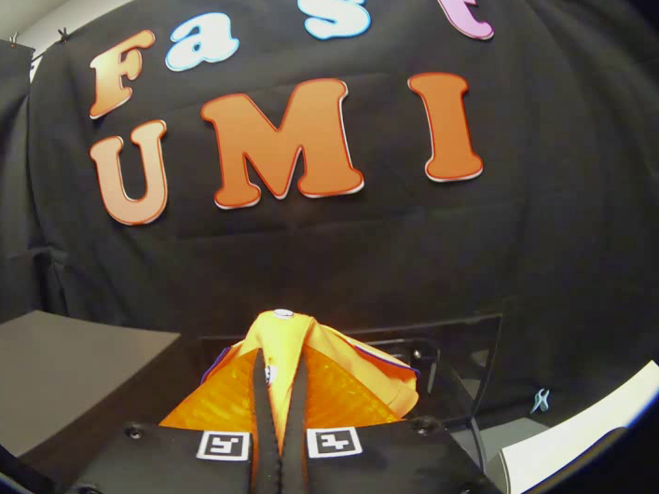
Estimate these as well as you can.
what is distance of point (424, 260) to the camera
approx. 76.0 cm
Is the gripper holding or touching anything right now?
Yes, a piece of yellow-orange fabric
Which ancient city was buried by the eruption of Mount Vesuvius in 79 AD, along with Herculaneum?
Pompeii was buried along with Herculaneum.
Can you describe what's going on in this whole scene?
A gripper with orange fingers is at a yellow-orange piece of fabric in front of a black cloth backdrop. Large colourful letters are fixed to the backdrop, with grey and white surfaces off to the sides.
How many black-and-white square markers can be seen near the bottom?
Two
